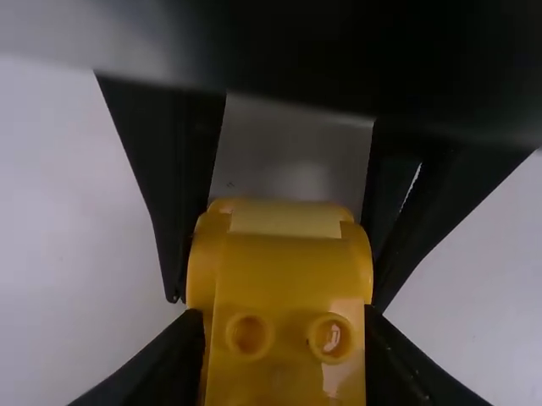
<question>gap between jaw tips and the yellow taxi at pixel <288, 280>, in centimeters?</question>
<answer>2.3 centimeters</answer>
